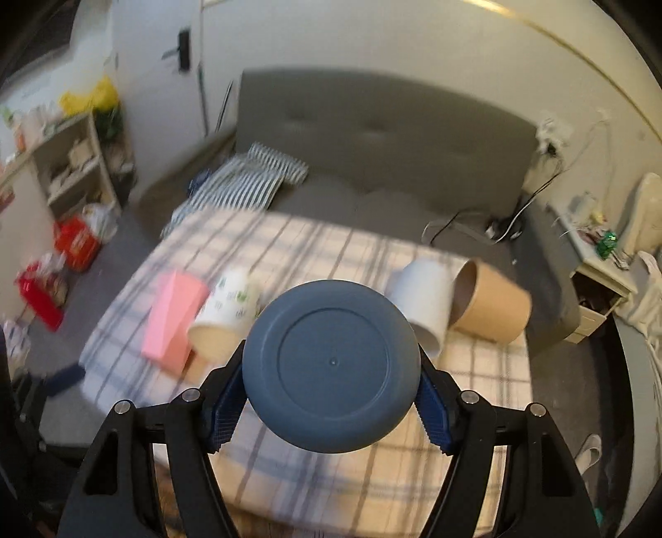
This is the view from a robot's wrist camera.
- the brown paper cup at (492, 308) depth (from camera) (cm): 23.6
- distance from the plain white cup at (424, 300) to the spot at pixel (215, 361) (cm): 22.6
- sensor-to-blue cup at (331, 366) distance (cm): 7.8
